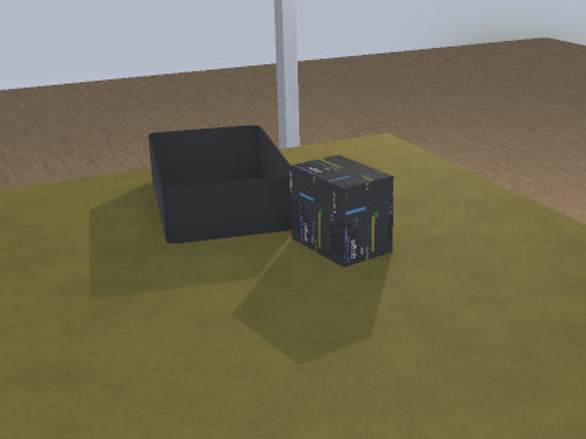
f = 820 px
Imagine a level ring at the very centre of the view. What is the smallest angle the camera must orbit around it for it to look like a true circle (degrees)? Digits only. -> 69
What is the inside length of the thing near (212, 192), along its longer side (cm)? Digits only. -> 26.0
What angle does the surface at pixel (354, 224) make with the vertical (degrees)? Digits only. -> 0
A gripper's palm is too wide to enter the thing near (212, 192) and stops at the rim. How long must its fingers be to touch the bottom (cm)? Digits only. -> 7.1
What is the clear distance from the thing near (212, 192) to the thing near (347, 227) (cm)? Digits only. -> 2.4
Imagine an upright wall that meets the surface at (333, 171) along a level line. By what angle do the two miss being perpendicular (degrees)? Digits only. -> 0
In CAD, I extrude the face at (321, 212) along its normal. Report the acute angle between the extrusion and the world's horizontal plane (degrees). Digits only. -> 0
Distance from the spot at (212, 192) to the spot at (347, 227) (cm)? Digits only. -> 18.8
